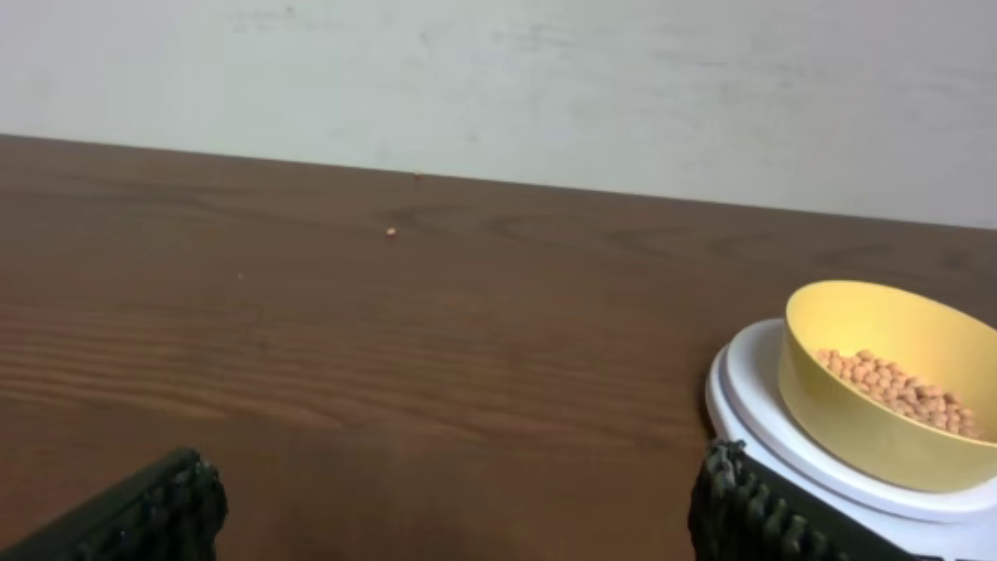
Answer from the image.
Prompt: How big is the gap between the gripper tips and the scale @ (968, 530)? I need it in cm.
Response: 30.2 centimetres

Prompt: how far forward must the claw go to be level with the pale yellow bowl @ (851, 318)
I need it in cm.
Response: 22.0 centimetres

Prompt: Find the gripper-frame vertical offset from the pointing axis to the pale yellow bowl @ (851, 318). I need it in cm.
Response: 9.6 centimetres down

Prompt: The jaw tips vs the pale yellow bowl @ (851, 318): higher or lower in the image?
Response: lower

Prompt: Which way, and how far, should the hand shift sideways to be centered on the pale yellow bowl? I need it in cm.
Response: 22.0 centimetres to the right

